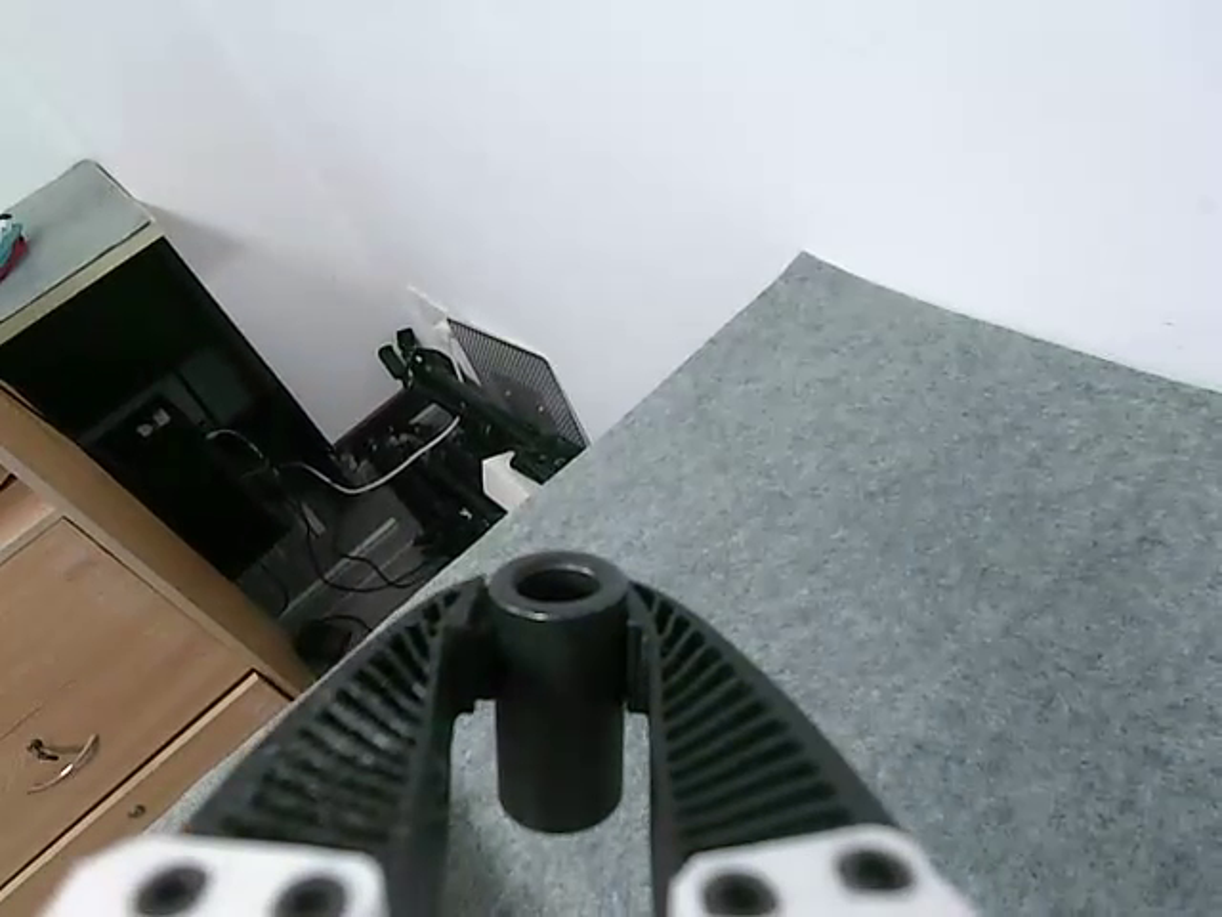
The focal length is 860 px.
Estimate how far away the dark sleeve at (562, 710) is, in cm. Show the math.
Physical span: about 4.3 cm
Opposite edges: (562, 551), (562, 831)
Span in pixels = 831 - 551 = 280 px
Distance = focal length * physical span / span in pixels = 860 * 4.3 / 280 = 13.2 cm
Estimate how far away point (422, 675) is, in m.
0.107
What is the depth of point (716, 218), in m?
0.634
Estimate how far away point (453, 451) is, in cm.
134.3
